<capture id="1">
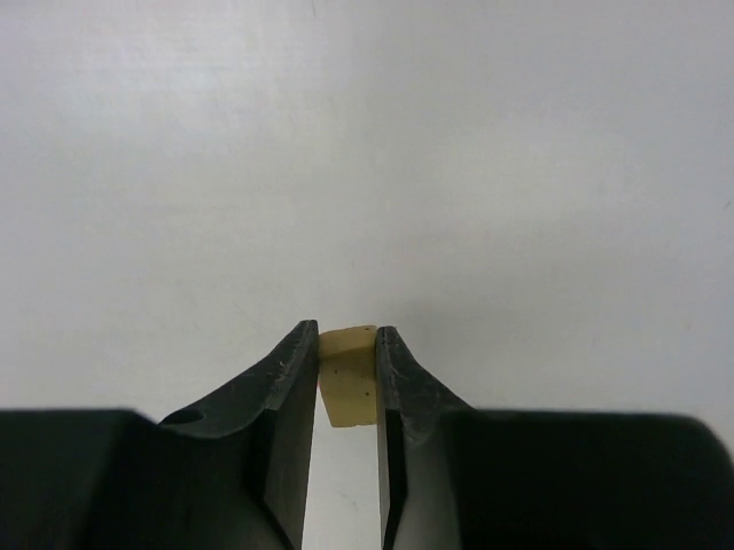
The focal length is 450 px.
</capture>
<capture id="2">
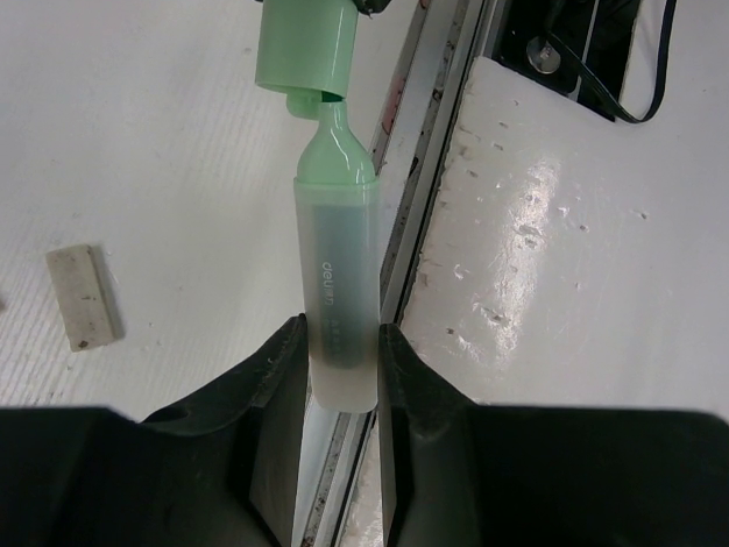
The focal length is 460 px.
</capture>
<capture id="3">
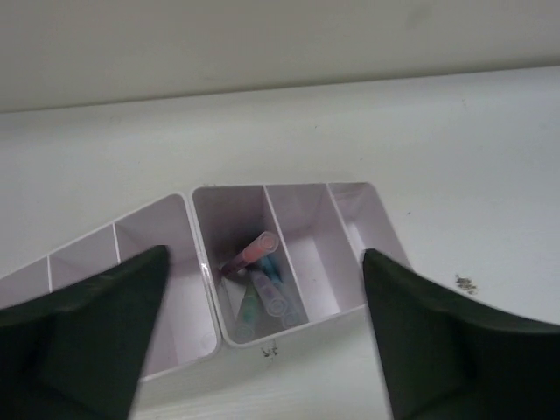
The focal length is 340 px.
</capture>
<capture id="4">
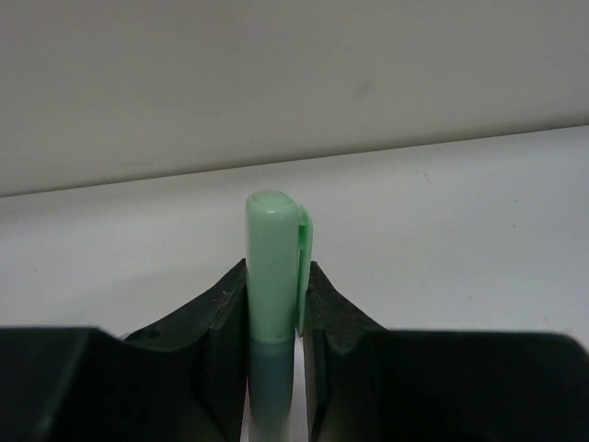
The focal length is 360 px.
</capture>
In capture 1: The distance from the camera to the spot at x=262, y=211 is 220 mm.
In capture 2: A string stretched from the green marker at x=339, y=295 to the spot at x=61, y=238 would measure 193 mm.
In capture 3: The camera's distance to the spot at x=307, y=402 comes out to 280 mm.
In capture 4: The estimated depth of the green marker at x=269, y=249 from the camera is 101 mm.
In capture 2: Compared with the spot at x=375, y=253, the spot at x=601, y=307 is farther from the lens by 209 mm.
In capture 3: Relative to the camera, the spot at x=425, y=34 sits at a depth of 368 mm.
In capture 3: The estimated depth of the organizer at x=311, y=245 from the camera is 325 mm.
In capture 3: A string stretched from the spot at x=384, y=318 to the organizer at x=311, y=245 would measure 208 mm.
